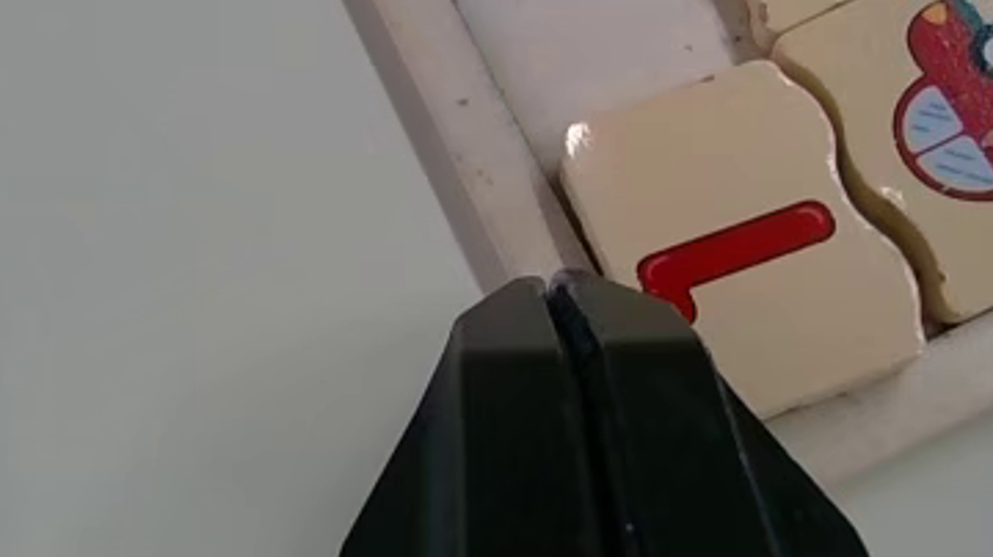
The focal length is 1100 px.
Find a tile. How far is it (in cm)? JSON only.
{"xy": [704, 191], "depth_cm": 11.6}
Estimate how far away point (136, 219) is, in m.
0.126
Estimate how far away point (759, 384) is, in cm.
10.9
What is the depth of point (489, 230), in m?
0.120
